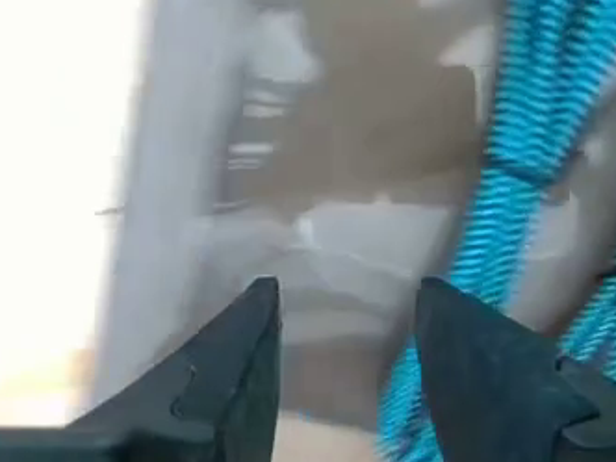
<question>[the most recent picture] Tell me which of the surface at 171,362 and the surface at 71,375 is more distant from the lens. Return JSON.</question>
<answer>{"answer": "surface at 71,375"}</answer>
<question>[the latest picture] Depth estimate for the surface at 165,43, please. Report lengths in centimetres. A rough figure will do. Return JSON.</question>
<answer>{"answer_cm": 15}</answer>
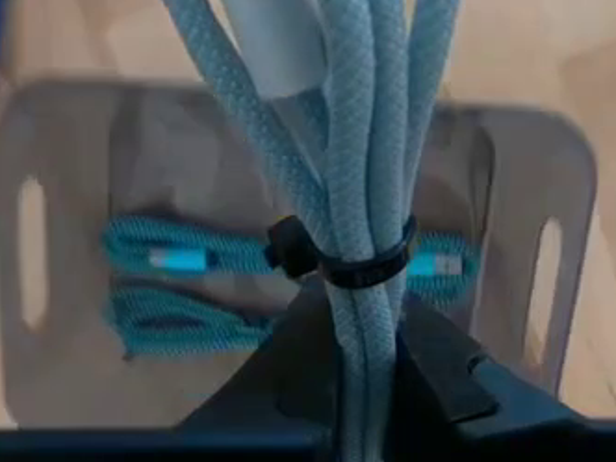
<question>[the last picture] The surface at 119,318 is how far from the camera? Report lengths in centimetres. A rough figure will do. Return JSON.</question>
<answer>{"answer_cm": 29}</answer>
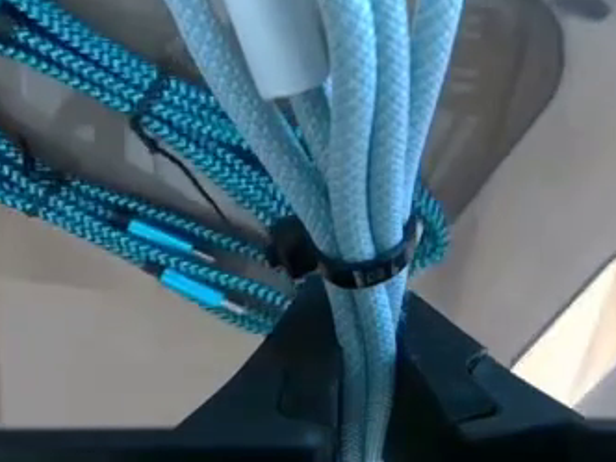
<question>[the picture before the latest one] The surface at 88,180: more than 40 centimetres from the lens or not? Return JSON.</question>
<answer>{"answer": false}</answer>
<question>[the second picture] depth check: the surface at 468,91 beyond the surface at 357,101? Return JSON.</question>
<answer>{"answer": true}</answer>
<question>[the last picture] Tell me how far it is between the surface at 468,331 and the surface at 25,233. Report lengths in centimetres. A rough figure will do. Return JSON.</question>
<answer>{"answer_cm": 14}</answer>
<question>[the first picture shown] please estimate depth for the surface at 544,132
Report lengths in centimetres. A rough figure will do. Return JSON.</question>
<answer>{"answer_cm": 14}</answer>
